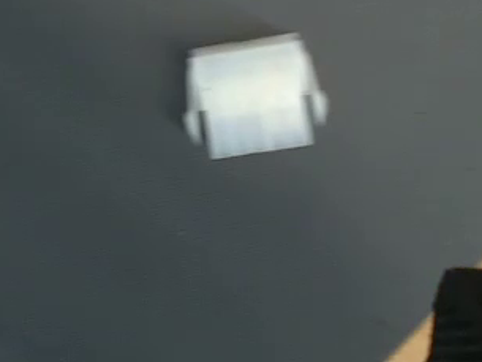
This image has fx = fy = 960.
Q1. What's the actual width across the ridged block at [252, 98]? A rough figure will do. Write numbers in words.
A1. Three centimetres

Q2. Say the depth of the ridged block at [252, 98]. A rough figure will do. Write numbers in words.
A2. Twenty centimetres

